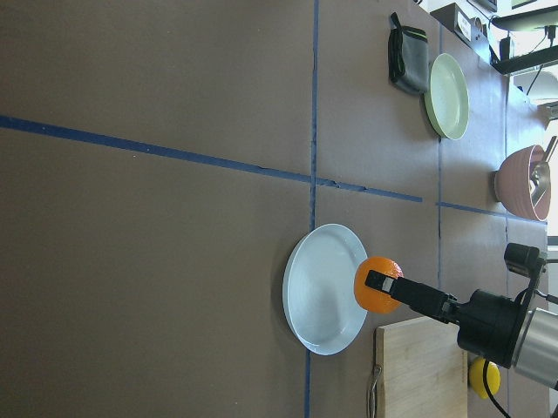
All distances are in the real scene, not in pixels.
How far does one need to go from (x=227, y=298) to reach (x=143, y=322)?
0.104 meters

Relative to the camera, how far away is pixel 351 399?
2.078ft

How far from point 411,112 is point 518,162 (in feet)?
1.332

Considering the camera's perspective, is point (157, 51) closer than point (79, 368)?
No

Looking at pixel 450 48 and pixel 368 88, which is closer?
pixel 368 88

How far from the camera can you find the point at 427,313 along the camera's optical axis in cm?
49.9

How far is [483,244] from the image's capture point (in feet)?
3.301

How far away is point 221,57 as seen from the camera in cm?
48.8

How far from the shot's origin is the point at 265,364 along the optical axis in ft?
1.699

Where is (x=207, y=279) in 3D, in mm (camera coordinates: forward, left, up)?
(464, 82, -78)

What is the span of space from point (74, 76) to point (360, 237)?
46.7cm

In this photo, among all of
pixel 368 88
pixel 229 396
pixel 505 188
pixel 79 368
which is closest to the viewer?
pixel 79 368

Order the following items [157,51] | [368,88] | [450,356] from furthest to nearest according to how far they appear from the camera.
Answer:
1. [450,356]
2. [368,88]
3. [157,51]

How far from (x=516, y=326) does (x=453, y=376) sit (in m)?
0.461

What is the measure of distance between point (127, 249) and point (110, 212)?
4.1 centimetres

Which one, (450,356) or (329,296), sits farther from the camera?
(450,356)

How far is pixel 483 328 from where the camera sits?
459 mm

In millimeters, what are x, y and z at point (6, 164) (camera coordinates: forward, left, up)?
(336, 227, 39)

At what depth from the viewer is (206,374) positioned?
45.7cm

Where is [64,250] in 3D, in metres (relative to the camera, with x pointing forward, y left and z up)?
(0.363, 0.193, -0.035)

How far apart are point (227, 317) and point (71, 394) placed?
177 mm

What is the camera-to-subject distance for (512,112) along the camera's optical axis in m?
1.200

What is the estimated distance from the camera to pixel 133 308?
0.404 m
